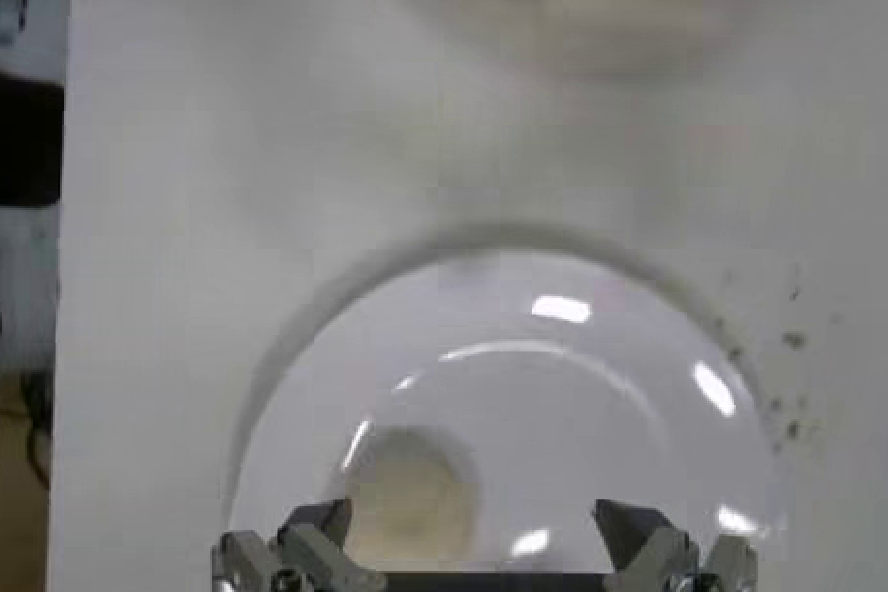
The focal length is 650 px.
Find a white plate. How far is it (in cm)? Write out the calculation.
Pixel: (513, 355)
Endpoints: (265, 406), (756, 412)
Size in the image = √((756 − 265)² + (412 − 406)²) = 491 px
True size ≈ 28.2 cm
Depth = focal length × true size ÷ size in the image = 650 × 28.2 ÷ 491 = 37.3 cm
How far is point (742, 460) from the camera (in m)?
0.380
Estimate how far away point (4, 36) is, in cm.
82.7
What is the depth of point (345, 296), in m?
0.366
